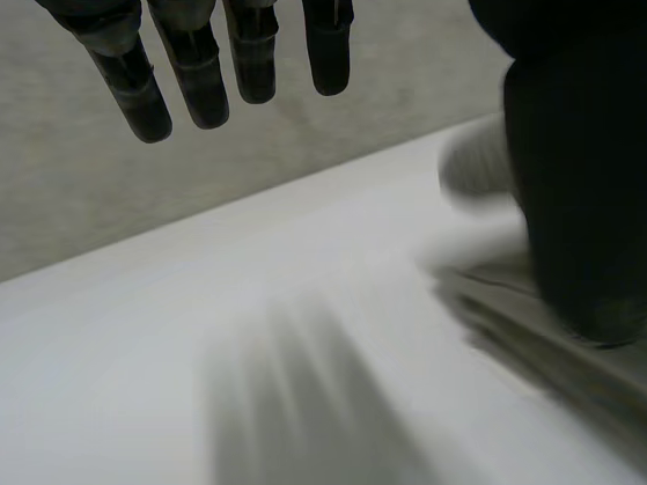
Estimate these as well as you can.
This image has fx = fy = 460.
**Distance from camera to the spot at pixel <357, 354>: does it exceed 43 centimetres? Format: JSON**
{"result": false}

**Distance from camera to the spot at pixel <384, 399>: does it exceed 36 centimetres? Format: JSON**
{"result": false}

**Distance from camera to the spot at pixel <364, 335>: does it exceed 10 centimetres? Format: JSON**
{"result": true}

